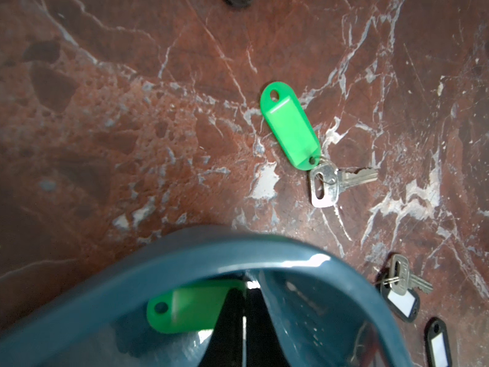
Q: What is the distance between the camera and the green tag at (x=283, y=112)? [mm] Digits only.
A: 111
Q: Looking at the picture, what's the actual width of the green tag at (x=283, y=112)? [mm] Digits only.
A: 22
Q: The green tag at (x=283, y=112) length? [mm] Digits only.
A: 49
